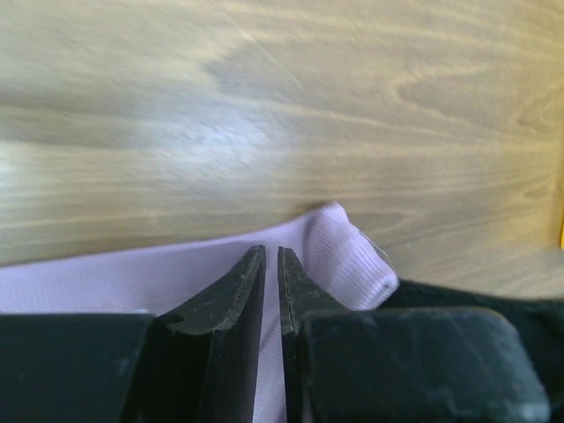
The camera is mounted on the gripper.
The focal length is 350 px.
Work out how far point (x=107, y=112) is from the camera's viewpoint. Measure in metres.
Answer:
I'd say 0.120 metres.
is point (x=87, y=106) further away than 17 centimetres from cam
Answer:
no
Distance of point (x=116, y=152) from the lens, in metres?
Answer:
Its depth is about 0.123 metres.
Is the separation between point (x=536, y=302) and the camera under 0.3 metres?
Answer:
yes
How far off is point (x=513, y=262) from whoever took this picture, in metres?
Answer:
Roughly 0.293 metres.
